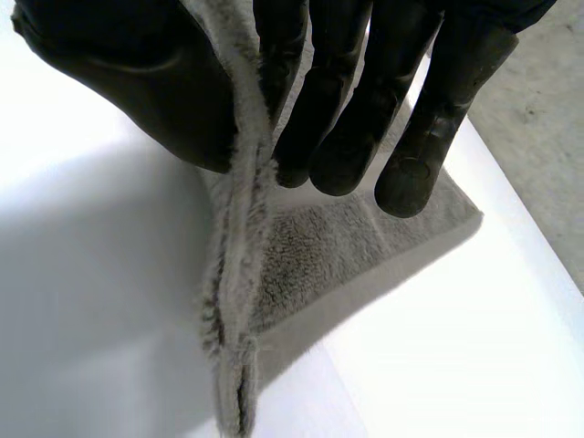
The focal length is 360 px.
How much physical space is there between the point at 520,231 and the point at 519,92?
219 mm

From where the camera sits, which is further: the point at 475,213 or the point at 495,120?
the point at 495,120

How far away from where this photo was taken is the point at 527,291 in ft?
1.372

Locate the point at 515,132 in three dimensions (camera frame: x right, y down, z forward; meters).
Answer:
(0.359, -0.132, 0.565)

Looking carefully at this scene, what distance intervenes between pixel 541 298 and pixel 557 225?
185 millimetres

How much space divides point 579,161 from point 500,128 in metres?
0.119

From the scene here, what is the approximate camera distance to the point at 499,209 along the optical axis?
0.498 meters

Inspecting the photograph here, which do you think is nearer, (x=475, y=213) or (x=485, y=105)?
(x=475, y=213)

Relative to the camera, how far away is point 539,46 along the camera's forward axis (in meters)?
0.523

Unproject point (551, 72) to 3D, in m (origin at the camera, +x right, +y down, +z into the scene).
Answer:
(0.384, -0.210, 0.520)

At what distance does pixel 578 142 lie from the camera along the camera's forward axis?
0.517 meters

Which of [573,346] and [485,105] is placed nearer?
[573,346]

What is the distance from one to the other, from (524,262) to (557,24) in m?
0.344

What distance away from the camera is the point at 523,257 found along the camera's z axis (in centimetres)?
46.3

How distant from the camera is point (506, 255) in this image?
1.414ft

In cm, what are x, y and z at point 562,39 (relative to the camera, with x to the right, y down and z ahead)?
(38.8, -25.0, 50.6)

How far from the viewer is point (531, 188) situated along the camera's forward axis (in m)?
0.566

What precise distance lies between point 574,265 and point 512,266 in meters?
0.215

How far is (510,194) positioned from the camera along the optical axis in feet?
1.832

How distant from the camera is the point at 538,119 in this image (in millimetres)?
542

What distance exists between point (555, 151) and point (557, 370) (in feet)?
1.095
